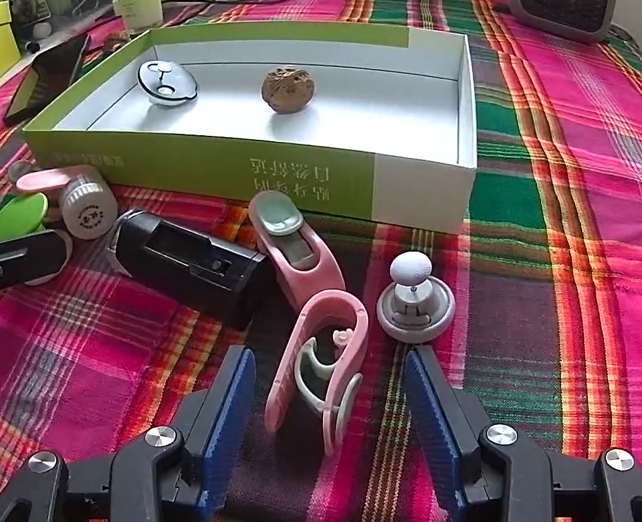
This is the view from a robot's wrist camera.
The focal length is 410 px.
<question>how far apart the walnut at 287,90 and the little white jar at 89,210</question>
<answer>0.123 m</answer>
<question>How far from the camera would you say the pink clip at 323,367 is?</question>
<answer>0.119 m</answer>
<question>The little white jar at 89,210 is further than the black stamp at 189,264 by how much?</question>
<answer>0.026 m</answer>
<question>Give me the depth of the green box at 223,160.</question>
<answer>0.165 m</answer>
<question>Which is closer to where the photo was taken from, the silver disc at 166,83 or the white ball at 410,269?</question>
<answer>The white ball</answer>
